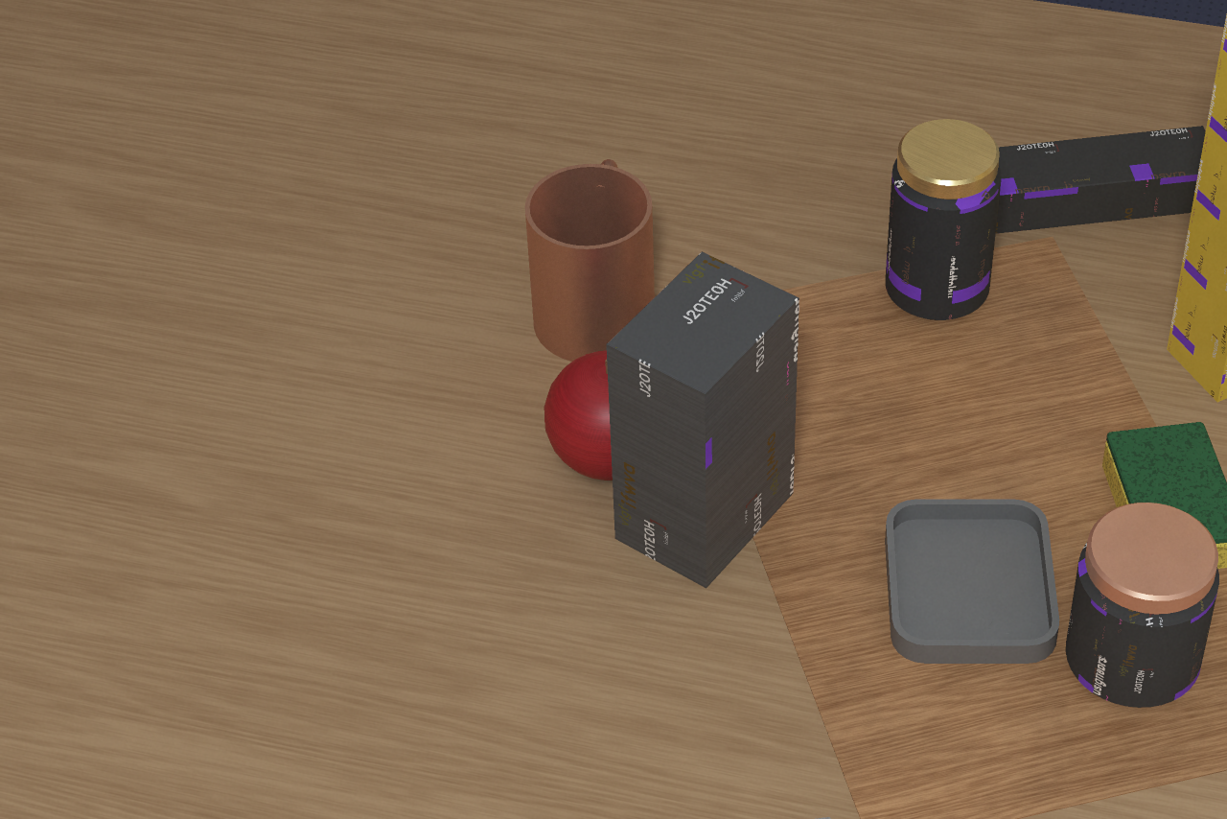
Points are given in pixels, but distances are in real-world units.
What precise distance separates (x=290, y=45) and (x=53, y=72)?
0.172 m

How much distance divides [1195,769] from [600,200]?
1.704 ft

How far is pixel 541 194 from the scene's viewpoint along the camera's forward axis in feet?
5.295

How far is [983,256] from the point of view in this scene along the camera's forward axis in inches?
63.80

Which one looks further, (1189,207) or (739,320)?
(1189,207)

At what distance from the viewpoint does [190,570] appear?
153.0 cm

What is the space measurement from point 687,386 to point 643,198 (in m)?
0.246

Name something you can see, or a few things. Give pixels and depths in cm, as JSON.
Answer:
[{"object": "box", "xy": [703, 417], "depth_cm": 140.2}, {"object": "tray", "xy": [970, 581], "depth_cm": 150.1}]

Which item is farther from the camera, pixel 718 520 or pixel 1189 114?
pixel 1189 114

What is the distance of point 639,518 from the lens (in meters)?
1.504

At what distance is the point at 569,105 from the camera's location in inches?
71.49

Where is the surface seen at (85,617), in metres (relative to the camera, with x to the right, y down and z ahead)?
(-0.310, 0.122, 1.508)

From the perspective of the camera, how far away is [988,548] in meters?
1.518

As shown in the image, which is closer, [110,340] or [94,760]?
[94,760]

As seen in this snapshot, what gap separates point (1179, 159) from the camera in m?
1.703

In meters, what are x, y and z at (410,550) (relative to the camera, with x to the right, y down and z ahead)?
(-0.121, 0.085, 1.535)

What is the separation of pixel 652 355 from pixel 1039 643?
27.6cm

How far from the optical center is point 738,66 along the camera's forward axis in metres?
1.840
